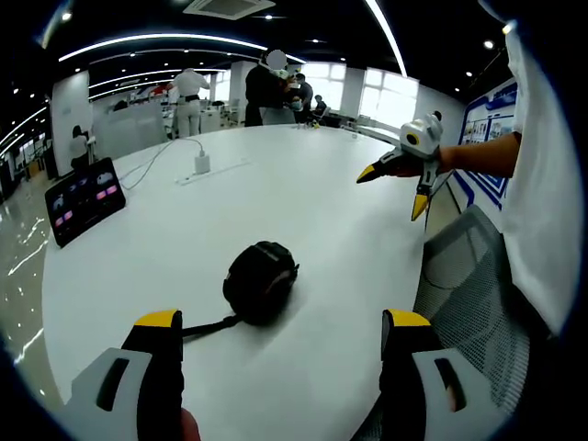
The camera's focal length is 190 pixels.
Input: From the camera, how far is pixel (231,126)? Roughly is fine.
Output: approximately 4.5 meters
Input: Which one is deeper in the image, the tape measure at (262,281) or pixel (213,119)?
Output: pixel (213,119)
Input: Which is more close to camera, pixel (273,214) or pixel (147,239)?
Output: pixel (147,239)
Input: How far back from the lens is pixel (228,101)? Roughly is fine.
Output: approximately 5.1 meters
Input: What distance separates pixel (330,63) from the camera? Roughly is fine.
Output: approximately 4.3 meters
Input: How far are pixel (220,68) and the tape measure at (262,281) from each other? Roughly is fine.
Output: approximately 7.3 meters
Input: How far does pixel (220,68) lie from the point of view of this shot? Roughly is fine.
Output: approximately 4.7 meters
